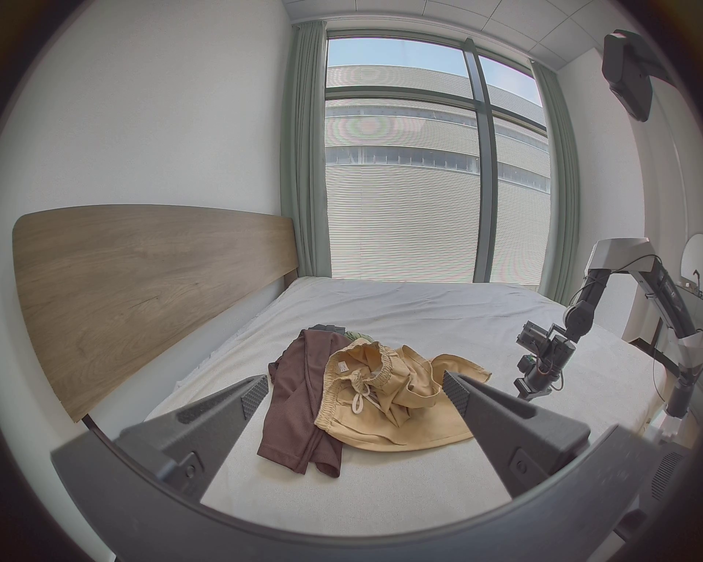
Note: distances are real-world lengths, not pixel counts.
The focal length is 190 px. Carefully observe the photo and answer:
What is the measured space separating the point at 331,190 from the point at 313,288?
32.08 inches

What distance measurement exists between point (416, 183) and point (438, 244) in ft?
1.766

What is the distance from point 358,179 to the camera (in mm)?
1415

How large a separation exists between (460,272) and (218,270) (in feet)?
5.786

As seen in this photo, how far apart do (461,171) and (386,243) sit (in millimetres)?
930

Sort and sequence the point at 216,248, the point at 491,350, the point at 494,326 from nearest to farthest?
the point at 491,350, the point at 216,248, the point at 494,326

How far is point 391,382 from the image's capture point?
35.8cm

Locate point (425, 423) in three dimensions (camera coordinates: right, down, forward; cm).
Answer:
(15.9, 30.3, 32.9)

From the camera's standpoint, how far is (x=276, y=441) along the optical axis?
0.860 feet

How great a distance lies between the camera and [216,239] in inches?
24.13

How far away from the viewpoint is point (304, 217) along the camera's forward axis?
1.349 metres

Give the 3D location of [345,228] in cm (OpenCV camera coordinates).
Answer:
(-5.0, -42.9, 150.9)

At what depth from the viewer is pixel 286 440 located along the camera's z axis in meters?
0.267

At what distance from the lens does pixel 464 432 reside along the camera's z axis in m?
0.290

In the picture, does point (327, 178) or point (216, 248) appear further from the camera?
point (327, 178)

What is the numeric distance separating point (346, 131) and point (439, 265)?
138.7cm

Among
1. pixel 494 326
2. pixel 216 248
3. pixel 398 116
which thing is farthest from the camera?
pixel 398 116

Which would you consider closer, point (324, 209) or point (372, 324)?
point (372, 324)

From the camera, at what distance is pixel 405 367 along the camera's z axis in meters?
0.383

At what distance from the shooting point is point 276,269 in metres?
1.120

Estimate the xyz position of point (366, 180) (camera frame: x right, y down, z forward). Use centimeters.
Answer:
(12.1, -80.8, 141.4)

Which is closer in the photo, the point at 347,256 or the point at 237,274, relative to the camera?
the point at 237,274

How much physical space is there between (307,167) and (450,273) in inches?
57.74
